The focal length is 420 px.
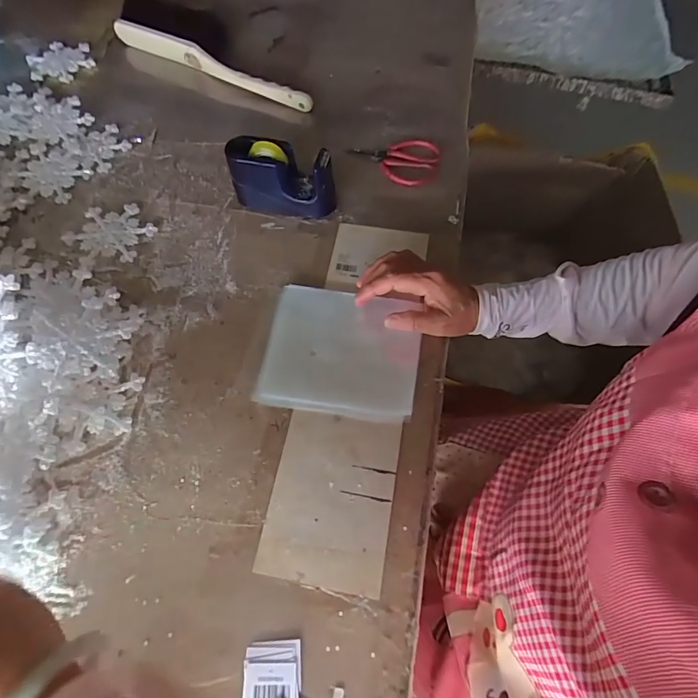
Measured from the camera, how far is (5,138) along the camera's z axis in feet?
2.079

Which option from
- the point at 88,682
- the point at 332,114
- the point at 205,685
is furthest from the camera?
the point at 332,114

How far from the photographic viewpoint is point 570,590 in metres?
0.313

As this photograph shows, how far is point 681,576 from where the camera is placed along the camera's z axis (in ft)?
0.633

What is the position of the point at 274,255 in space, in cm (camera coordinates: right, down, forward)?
(-9.5, -11.9, 53.8)

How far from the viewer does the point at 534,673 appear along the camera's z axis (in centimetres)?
35.5

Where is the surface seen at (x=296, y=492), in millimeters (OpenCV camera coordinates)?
(-51, 140, 409)

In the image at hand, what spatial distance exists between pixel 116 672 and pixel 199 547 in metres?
0.108

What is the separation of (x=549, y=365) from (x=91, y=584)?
3.237 feet

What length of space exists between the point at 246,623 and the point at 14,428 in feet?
0.920

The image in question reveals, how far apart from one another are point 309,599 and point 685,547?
0.936ft

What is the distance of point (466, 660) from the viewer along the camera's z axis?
0.411 m

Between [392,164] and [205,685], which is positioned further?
[392,164]

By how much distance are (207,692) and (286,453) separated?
0.200m

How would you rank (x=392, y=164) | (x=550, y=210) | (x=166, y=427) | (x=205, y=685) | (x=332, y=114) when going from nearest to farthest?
1. (x=205, y=685)
2. (x=166, y=427)
3. (x=392, y=164)
4. (x=332, y=114)
5. (x=550, y=210)

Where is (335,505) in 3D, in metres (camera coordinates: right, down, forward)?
(-0.013, 0.150, 0.405)

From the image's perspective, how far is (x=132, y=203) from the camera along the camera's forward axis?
57.9 cm

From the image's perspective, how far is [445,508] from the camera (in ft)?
1.794

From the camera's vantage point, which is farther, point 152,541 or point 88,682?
point 152,541

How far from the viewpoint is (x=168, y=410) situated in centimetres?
44.7

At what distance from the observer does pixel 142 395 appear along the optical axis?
1.489 feet

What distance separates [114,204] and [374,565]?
55.9 centimetres

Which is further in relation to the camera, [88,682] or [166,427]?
[166,427]
